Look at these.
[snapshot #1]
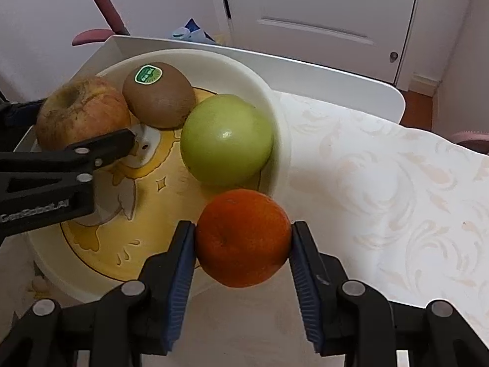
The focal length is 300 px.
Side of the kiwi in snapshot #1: left.
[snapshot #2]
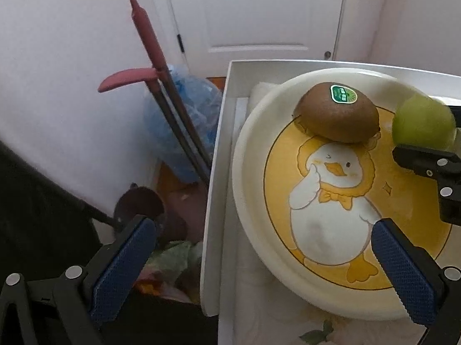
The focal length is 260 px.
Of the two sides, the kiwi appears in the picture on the right.
